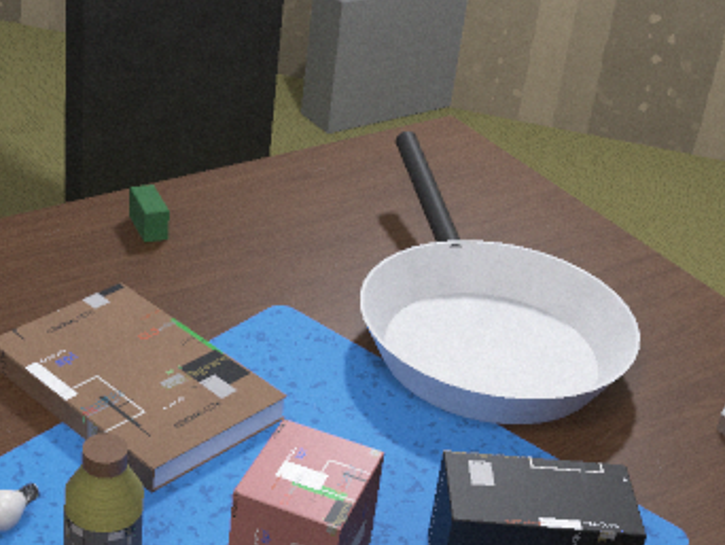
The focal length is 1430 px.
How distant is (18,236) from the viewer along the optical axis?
135.3cm

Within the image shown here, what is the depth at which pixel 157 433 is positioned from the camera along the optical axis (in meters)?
1.093

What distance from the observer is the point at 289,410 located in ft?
3.857

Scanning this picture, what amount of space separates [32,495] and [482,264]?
0.508 metres

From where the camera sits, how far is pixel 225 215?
1431 millimetres

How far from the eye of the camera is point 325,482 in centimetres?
81.1

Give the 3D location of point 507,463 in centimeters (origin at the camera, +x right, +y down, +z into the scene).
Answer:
(10.1, 13.4, 102.1)

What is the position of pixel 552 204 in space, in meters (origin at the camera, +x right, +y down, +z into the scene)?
(0.198, -0.071, 1.524)

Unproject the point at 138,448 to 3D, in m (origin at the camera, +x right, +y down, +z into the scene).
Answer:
(-0.170, 0.134, 1.076)

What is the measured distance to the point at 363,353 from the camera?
125.6cm

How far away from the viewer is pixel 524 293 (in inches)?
53.07

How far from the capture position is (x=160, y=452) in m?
1.075

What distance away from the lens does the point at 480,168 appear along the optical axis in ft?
5.168
